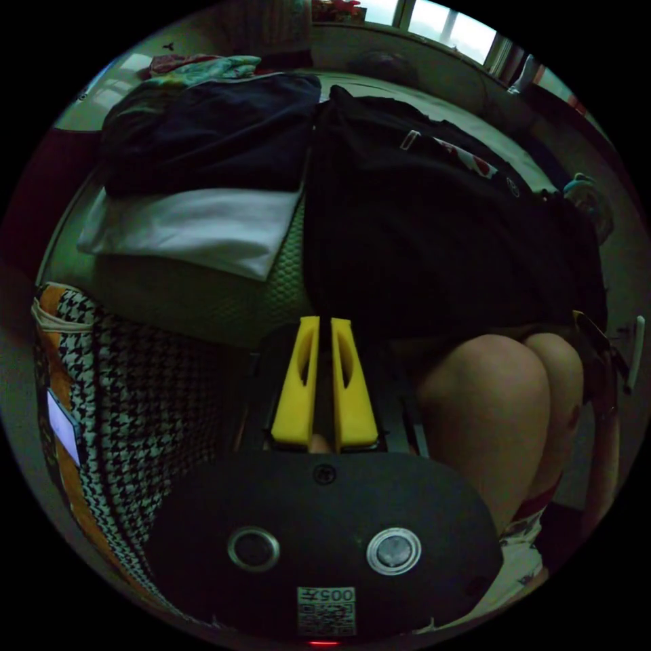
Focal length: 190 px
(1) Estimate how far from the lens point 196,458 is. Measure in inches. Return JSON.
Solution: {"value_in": 20.6}
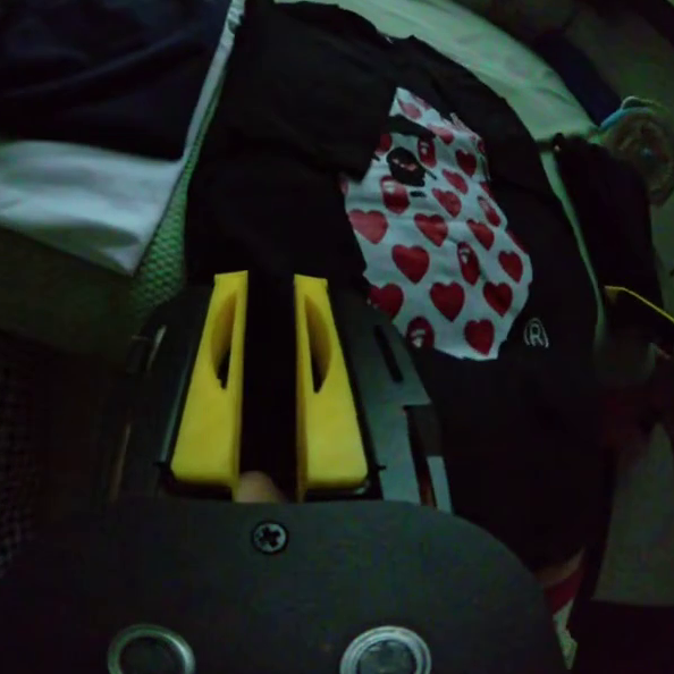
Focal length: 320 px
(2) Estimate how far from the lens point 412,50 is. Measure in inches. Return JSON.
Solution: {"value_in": 21.0}
